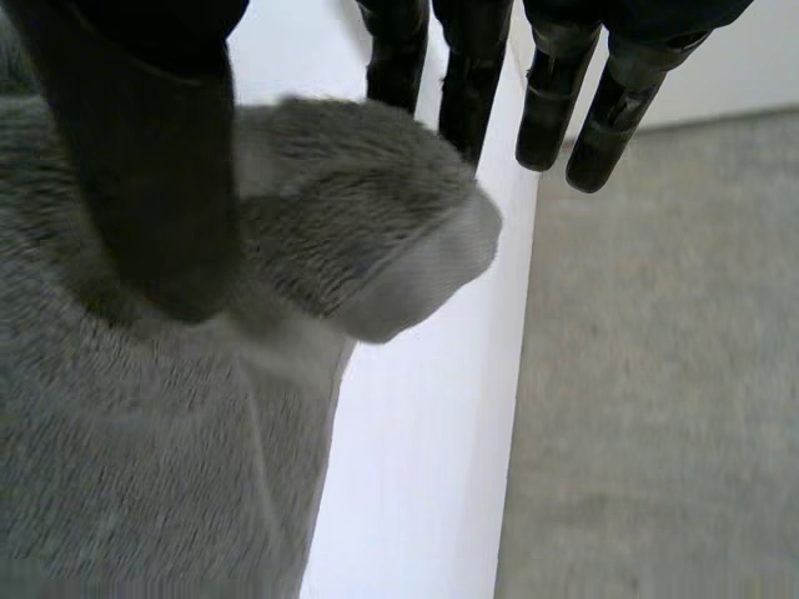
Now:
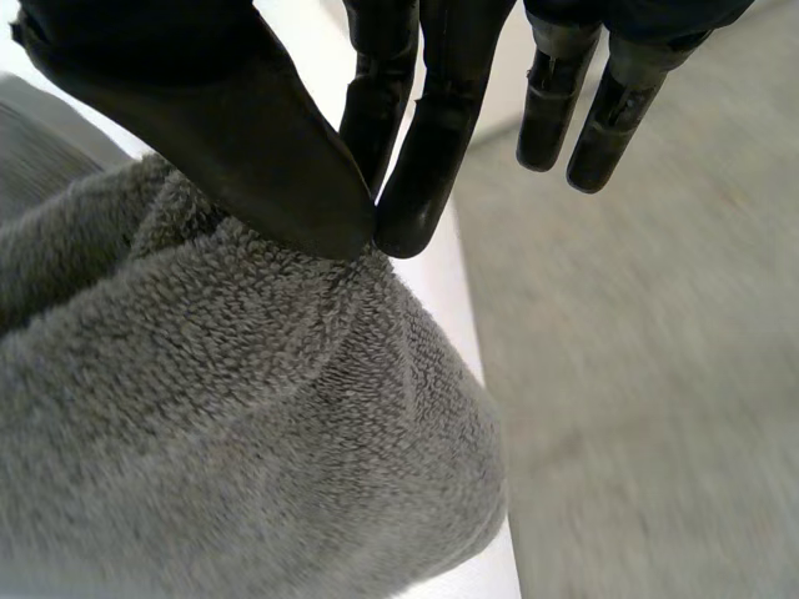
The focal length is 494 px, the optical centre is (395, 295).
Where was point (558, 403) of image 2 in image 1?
[590, 457]
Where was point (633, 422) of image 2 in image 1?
[670, 508]
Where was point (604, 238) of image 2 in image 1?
[699, 294]
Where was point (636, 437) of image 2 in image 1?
[668, 526]
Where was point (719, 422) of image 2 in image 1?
[775, 546]
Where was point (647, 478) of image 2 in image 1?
[668, 575]
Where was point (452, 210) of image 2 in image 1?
[533, 207]
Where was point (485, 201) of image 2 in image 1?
[572, 209]
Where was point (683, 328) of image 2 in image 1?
[762, 426]
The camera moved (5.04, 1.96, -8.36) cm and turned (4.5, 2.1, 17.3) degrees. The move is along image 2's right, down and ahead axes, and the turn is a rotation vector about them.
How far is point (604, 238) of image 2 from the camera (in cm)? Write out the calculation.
Match in image 1: (699, 294)
Lens distortion: small
Corrected for the turn = (699, 294) rotated by (-4.5, -2.1, -17.3) degrees = (666, 246)
Disparity in x = 666 − 604 = 62 px
Pixels from centre = 666 − 395 = 271 px
Depth = (focal length × move right − pixels from centre × move ahead) / disparity = (494 × 5.04 − 271 × (-8.36)) / 62 = (2489.76 − (-2265.56)) / 62 = 4755.32 / 62 = 76.7 cm
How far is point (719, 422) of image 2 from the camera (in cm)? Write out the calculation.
Match in image 1: (775, 546)
Lens distortion: small
Corrected for the turn = (775, 546) rotated by (-4.5, -2.1, -17.3) degrees = (822, 463)
Disparity in x = 822 − 719 = 103 px
Pixels from centre = 822 − 395 = 427 px
Depth = (focal length × move right − pixels from centre × move ahead) / disparity = (494 × 5.04 − 427 × (-8.36)) / 103 = (2489.76 − (-3569.72)) / 103 = 6059.48 / 103 = 58.8 cm
